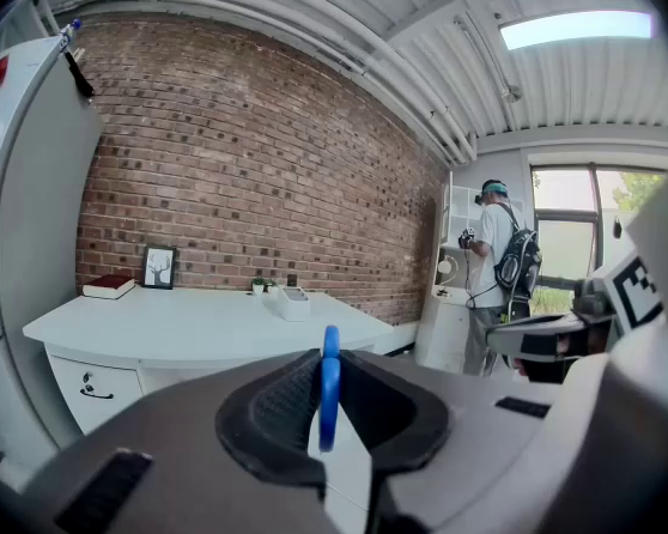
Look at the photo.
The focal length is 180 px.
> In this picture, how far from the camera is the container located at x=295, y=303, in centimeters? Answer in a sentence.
The camera is separated from the container located at x=295, y=303 by 64.8 centimeters.
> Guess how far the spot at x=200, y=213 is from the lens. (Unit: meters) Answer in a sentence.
The depth of the spot at x=200, y=213 is 0.772 meters.
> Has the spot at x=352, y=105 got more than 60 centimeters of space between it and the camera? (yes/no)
yes
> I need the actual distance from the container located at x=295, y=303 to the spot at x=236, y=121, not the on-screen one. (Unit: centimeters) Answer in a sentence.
The Euclidean distance from the container located at x=295, y=303 to the spot at x=236, y=121 measures 105.4 centimeters.
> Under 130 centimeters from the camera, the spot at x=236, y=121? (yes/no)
yes
